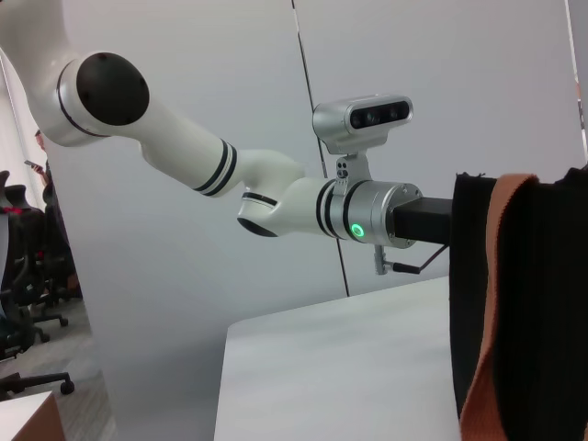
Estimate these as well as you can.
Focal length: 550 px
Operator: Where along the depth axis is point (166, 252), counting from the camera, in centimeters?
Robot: Roughly 84.5 centimeters from the viewpoint.
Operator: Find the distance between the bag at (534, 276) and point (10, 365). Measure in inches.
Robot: That's roughly 145.8 inches.
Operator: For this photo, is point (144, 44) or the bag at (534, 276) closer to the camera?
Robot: Pretty sure it's the bag at (534, 276).
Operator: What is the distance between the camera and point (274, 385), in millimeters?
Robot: Close to 588 millimeters.
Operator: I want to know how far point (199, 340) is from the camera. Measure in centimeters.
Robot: It's 86.6 centimeters away.
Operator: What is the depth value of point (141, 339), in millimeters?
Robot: About 858 millimeters.
